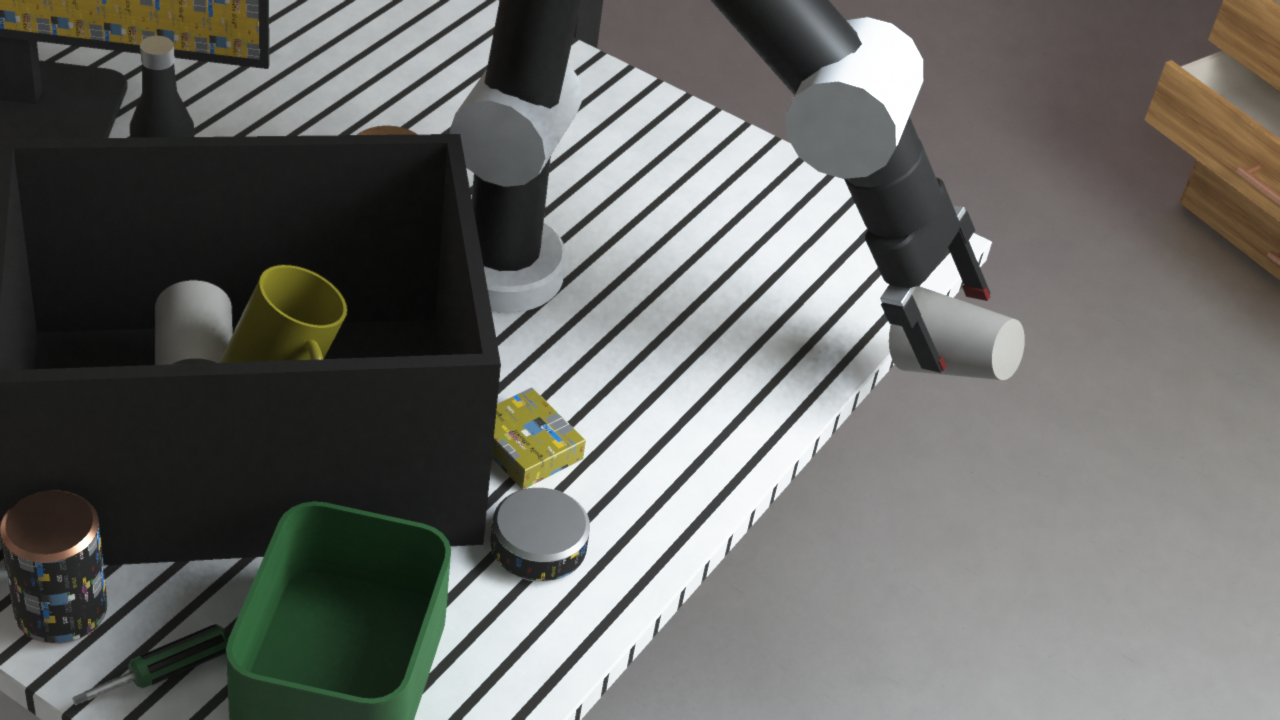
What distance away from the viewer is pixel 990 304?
9.757ft

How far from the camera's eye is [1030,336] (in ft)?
9.617

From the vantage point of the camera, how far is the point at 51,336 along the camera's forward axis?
1.823m

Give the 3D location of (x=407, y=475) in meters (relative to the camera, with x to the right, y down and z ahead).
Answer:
(-0.194, 0.096, 1.627)

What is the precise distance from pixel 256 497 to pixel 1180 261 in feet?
6.302

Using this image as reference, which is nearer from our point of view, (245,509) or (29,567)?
(29,567)

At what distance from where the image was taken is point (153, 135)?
1827 mm

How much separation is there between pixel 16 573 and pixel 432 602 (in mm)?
324

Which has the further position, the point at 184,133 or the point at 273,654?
the point at 184,133

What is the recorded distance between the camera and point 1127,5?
143.57 inches

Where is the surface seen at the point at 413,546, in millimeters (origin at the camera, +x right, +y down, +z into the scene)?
(-188, 155, 1615)

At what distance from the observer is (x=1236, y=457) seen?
279.4 centimetres

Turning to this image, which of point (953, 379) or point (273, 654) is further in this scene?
point (953, 379)

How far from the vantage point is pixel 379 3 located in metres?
2.286

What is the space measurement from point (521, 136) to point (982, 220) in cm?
149.5

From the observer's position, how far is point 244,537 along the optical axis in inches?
64.80

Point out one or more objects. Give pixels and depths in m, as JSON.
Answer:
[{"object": "mug", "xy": [281, 331], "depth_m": 1.617}]

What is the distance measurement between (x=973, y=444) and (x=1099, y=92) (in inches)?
37.74
